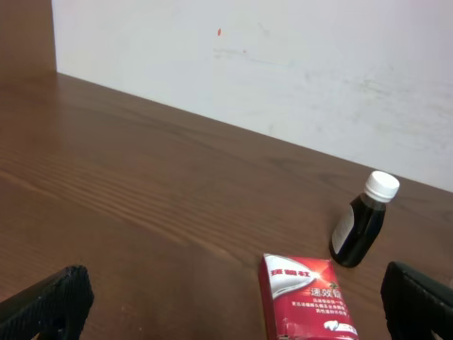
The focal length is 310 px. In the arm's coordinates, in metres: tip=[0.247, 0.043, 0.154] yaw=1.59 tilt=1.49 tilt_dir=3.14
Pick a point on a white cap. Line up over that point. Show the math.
White cap: at (382, 186)
Where the gripper would land: below the image
Error right in the image ~ 0.173 m
Error up in the image ~ 0.191 m
Image right, in the arm's axes = (cos(yaw), sin(yaw)) = (cos(1.59), sin(1.59)) = (-0.019, 1.000)
Image up, in the arm's axes = (-sin(yaw), cos(yaw)) = (-1.000, -0.019)
Move = error right * image right + error up * image up = 0.173 * (-0.019, 1.000) + 0.191 * (-1.000, -0.019) = (-0.194, 0.169) m
Goal = tip + move = (0.247, 0.043) + (-0.194, 0.169) = (0.053, 0.212) m
Length of the move = sqrt((-0.194)**2 + 0.169**2) = 0.257 m
Lined up before the move (within 0.02 m)? 0.257 >= 0.02, so no
